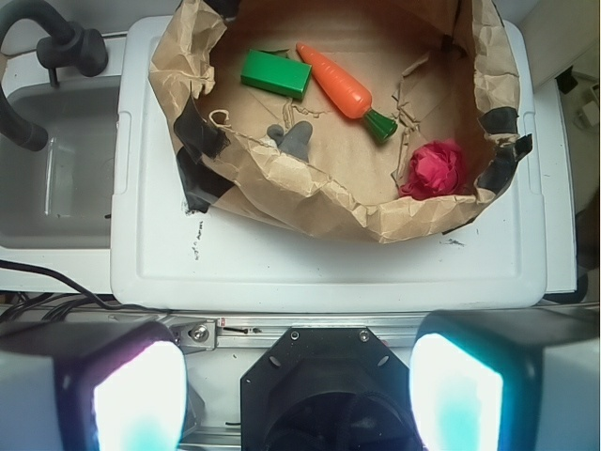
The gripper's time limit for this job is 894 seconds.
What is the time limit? The time limit is 894 seconds.
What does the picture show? A view from above shows an open brown paper bag on a white surface, holding a toy carrot, a green block, a small grey object and a crumpled pinkish-red item, with a grey sink to the left and gripper parts along the bottom.
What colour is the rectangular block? The rectangular block is green.
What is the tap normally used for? Running water into the sink
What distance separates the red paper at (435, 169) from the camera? 25.0 centimetres
